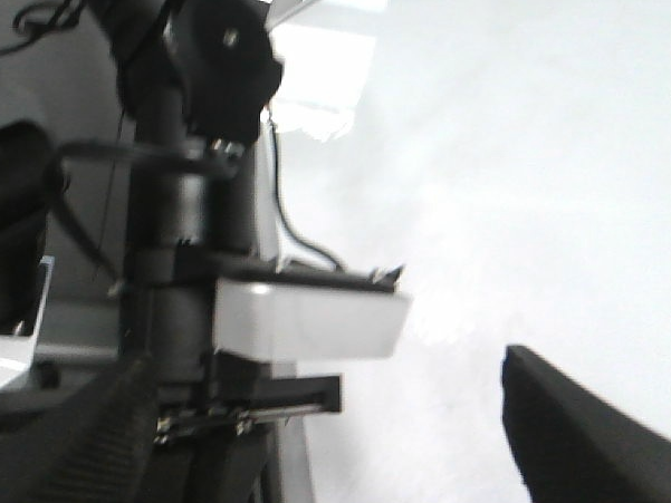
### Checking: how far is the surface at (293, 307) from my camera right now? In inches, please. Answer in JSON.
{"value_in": 6.5}

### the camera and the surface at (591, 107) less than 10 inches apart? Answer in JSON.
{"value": false}

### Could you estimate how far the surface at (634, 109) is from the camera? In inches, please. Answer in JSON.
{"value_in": 15.7}

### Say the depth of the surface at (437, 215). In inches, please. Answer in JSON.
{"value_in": 17.0}

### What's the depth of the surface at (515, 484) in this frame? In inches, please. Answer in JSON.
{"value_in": 11.8}

